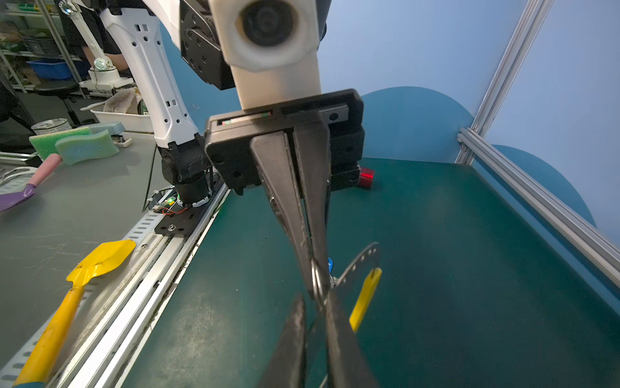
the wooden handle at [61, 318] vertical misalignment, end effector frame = Down 19.0cm
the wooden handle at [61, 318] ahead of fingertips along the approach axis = 11.6cm
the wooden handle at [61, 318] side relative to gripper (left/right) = Left
